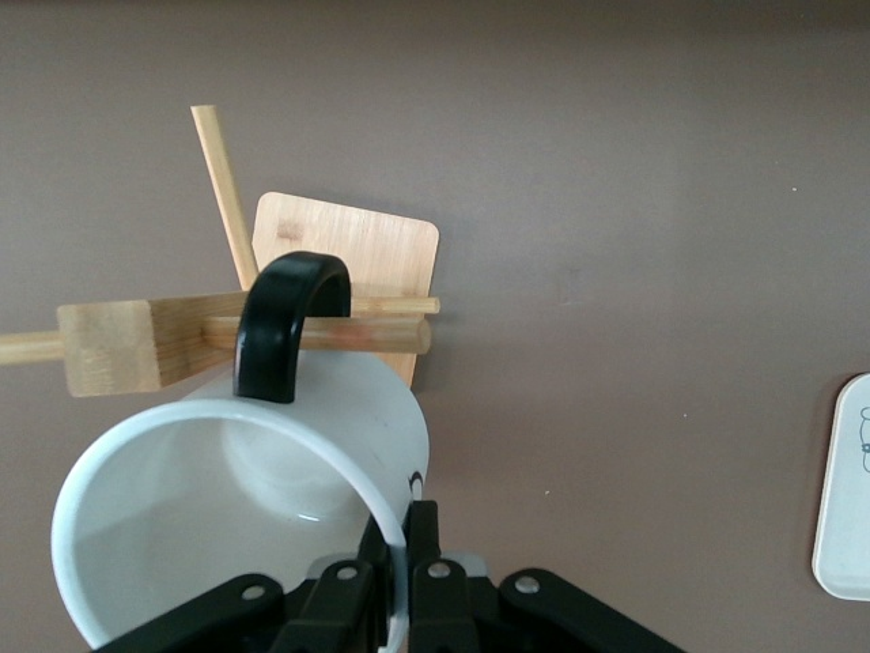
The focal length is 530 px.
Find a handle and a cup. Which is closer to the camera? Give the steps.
Handle: pixel (303, 285), depth ≈ 14.2 cm
Cup: pixel (215, 486), depth ≈ 19.2 cm
Compare the depths: 14.2 < 19.2
Answer: handle
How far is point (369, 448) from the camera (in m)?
0.142
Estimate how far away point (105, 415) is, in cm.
48.9
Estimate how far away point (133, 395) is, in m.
0.487
